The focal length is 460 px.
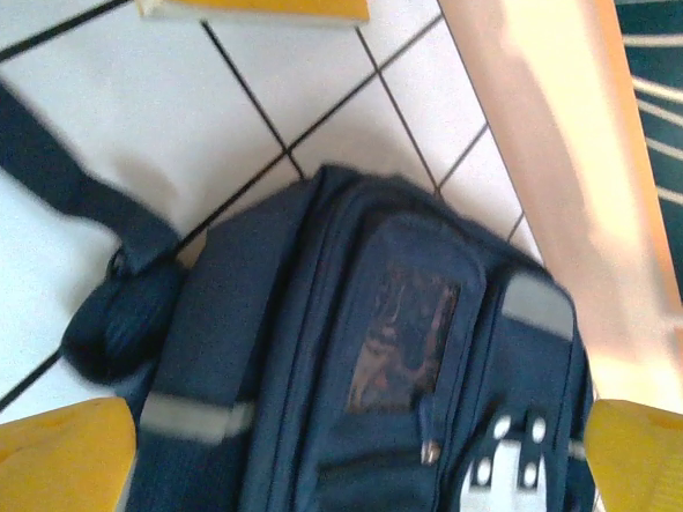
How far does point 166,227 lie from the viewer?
19.2cm

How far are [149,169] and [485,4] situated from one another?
286 mm

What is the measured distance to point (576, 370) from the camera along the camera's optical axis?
38.7cm

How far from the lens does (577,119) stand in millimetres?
366

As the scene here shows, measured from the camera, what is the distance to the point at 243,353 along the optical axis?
188 millimetres

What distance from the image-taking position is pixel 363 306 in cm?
22.3

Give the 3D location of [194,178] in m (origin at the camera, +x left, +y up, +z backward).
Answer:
(0.072, 0.038, -0.226)

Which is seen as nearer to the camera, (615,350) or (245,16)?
(245,16)

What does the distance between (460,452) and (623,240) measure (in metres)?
0.262

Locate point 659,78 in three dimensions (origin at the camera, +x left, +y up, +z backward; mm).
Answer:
(-225, 126, -315)

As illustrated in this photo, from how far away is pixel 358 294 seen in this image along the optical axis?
0.219 meters

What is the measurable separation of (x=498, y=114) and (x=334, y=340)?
0.948 feet

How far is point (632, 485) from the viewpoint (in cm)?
7.9

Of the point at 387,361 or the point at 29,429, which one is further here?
the point at 387,361

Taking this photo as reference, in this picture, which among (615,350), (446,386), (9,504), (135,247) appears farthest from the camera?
(615,350)

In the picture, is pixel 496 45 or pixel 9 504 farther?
pixel 496 45

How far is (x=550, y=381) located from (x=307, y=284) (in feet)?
0.815

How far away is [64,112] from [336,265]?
13.1 centimetres

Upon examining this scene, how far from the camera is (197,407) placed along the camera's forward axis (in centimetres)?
17.3

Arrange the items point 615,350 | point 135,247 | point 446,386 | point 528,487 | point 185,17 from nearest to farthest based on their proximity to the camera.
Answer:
point 135,247, point 185,17, point 446,386, point 528,487, point 615,350

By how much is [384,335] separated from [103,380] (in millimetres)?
130

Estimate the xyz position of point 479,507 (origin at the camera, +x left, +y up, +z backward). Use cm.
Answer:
(-9.1, -16.6, -29.7)

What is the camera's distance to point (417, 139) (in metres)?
0.339
